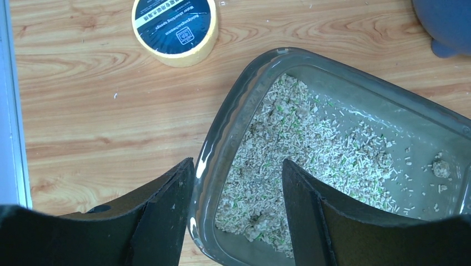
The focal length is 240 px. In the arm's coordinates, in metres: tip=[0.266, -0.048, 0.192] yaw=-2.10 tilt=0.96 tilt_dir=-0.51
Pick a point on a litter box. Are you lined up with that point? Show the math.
Litter box: at (404, 124)
Going straight down, the gripper lands at: (241, 157)
Gap right in the image ≈ 0.213 m
Gap up in the image ≈ 0.046 m
Image right, in the arm's axes = (cos(yaw), sin(yaw)) = (cos(-2.10), sin(-2.10)) = (-0.505, -0.863)
Image up, in the arm's axes = (-sin(yaw), cos(yaw)) = (0.863, -0.505)
Move = gap right × image right + gap up × image up = 0.213 × (-0.505, -0.863) + 0.046 × (0.863, -0.505) = (-0.068, -0.207) m
Target = tip + move = (0.266, -0.048) + (-0.068, -0.207) = (0.198, -0.255) m
Length of the move = √((-0.068)² + (-0.207)²) = 0.218 m
Lined up (within 0.02 m)? 0.218 ≥ 0.02, so no
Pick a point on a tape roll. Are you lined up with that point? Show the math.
Tape roll: at (174, 23)
Going straight down, the gripper lands at: (241, 157)
Gap right in the image ≈ -0.084 m
Gap up in the image ≈ 0.164 m
Image right, in the arm's axes = (cos(yaw), sin(yaw)) = (cos(-2.10), sin(-2.10)) = (-0.505, -0.863)
Image up, in the arm's axes = (-sin(yaw), cos(yaw)) = (0.863, -0.505)
Move = gap right × image right + gap up × image up = -0.084 × (-0.505, -0.863) + 0.164 × (0.863, -0.505) = (0.184, -0.010) m
Target = tip + move = (0.266, -0.048) + (0.184, -0.010) = (0.450, -0.058) m
Length of the move = √(0.184² + (-0.010)²) = 0.184 m
Lined up (within 0.02 m)? 0.184 ≥ 0.02, so no
